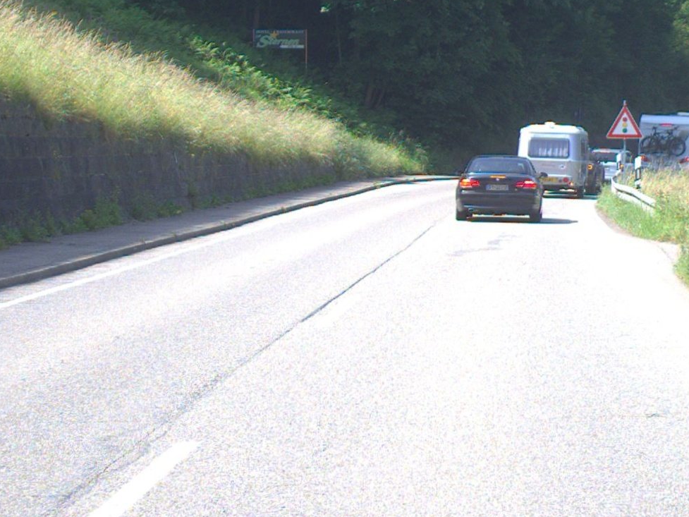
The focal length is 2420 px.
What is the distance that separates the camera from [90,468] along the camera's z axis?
11.6m

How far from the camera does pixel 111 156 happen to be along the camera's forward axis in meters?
39.9

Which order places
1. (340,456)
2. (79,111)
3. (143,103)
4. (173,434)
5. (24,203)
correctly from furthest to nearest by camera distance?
(143,103), (79,111), (24,203), (173,434), (340,456)

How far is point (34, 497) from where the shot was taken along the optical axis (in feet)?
34.8

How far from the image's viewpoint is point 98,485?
11.0 metres

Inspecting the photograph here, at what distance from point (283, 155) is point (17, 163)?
29.6m

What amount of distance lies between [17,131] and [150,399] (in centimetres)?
1868

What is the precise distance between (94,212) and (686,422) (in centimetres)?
2447

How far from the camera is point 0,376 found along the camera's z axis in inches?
634

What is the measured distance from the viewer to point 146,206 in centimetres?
4235

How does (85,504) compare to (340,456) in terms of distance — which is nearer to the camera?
(85,504)

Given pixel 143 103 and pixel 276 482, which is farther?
pixel 143 103

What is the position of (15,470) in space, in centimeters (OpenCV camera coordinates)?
(-156, 100, 1156)

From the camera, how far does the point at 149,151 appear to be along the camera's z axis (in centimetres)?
4360

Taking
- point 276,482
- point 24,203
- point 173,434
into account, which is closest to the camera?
point 276,482

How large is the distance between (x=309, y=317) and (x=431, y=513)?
37.2 feet

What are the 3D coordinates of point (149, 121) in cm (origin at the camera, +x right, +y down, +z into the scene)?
(-351, -246, 4364)

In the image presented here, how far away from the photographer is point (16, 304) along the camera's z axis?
911 inches

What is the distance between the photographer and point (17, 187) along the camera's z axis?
107 ft

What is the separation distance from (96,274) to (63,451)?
55.0ft

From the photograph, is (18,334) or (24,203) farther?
(24,203)

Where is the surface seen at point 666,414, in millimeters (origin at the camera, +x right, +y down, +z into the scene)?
(1871, 900, 14009)

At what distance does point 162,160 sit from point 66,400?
30.4m
